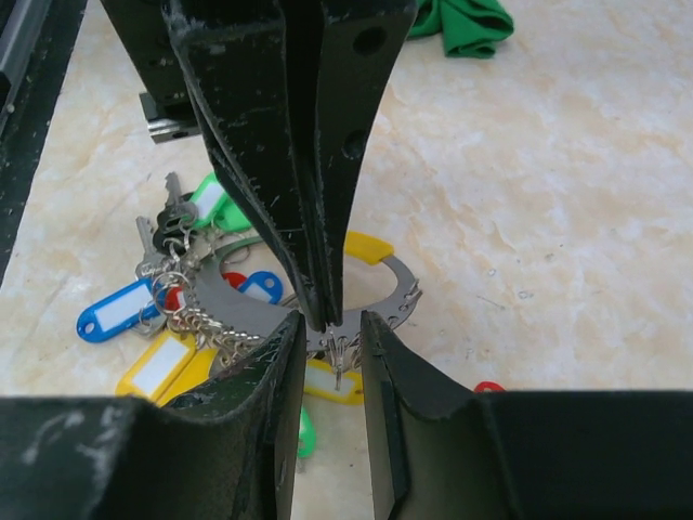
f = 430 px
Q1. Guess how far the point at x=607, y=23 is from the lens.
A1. 44.5 cm or so.

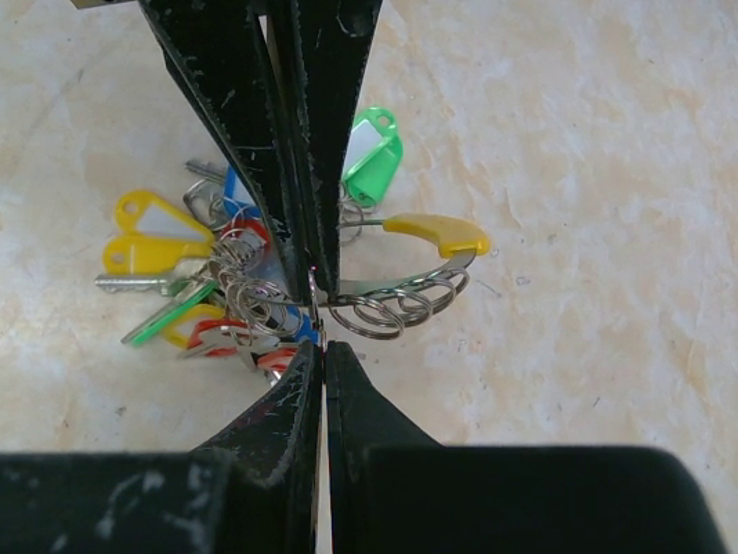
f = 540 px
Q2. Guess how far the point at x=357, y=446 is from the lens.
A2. 7.7 cm or so.

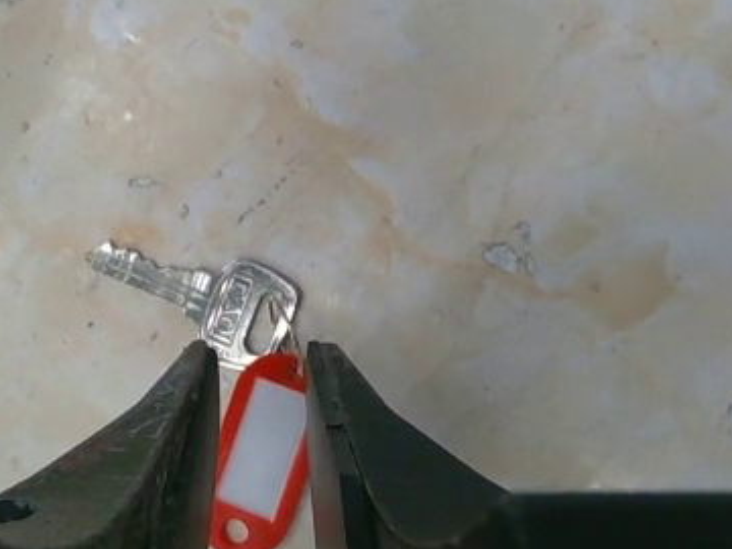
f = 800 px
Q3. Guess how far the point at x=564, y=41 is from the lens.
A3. 17.7 cm or so.

